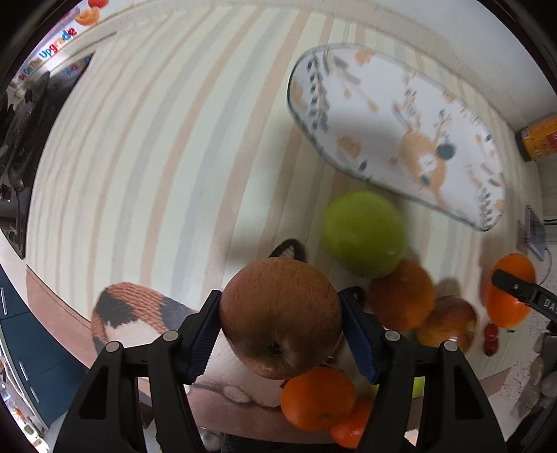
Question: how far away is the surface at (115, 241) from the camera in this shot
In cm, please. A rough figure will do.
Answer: 16

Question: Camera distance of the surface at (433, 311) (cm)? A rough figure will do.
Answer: 14

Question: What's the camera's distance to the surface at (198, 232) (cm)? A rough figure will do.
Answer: 16

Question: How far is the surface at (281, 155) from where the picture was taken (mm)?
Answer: 168

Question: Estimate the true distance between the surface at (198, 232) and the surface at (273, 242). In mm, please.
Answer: 61

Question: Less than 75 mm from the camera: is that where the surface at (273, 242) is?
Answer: No.

